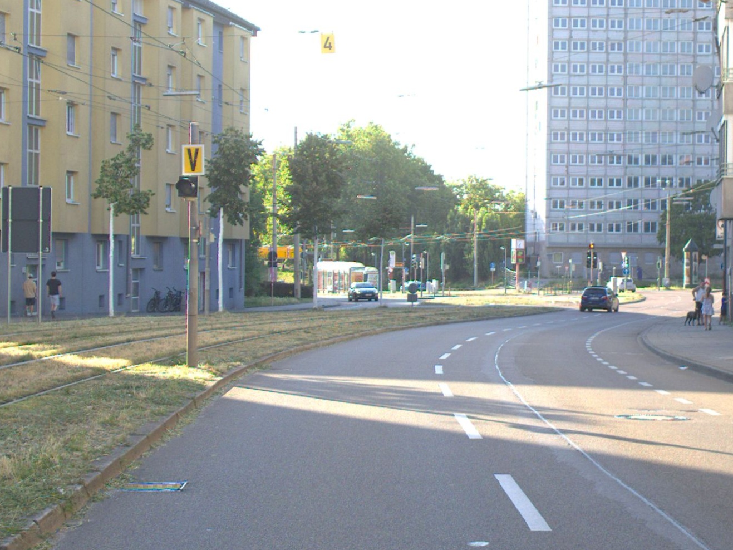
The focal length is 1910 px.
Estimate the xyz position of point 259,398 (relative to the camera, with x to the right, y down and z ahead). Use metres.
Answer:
(-1.21, 1.38, 21.46)

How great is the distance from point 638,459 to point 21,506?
5950 millimetres

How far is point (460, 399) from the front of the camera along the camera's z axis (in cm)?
2165

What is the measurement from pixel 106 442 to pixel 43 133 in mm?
61735

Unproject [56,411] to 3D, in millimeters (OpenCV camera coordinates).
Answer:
(-2900, 1264, 17857)

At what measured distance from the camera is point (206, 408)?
1913cm

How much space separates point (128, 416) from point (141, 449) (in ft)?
6.48

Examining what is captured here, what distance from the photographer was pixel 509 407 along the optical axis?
20.6m

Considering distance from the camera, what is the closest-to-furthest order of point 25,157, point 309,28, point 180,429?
1. point 180,429
2. point 309,28
3. point 25,157

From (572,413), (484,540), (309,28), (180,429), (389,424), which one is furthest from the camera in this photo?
(309,28)

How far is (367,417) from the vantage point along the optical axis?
18.8 metres

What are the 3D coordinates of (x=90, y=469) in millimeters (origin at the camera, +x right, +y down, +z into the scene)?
(-1847, 1291, 12758)

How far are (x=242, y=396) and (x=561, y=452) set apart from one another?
21.9 ft

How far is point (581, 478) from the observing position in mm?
13525

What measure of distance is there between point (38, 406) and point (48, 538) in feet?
28.2

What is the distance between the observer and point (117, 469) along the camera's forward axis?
42.2 ft

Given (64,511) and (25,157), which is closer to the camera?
(64,511)

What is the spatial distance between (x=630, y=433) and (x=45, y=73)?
2397 inches

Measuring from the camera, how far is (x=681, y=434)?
17.3m

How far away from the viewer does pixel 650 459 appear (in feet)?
48.9

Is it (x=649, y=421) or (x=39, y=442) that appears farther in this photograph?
(x=649, y=421)

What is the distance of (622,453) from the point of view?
1547 centimetres

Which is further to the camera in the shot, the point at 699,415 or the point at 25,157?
the point at 25,157
